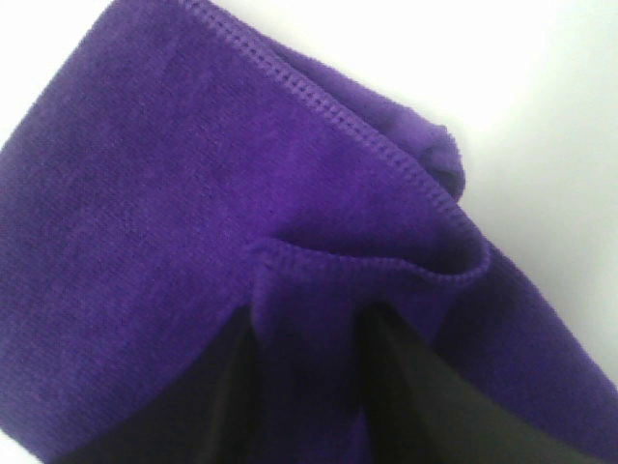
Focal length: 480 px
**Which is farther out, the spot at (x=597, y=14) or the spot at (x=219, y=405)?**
My answer is the spot at (x=597, y=14).

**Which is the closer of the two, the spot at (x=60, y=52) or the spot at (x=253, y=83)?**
Looks like the spot at (x=253, y=83).

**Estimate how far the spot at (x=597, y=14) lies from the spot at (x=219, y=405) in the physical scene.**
roughly 16.5 cm

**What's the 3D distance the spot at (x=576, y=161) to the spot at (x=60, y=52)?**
About 16.2 cm.

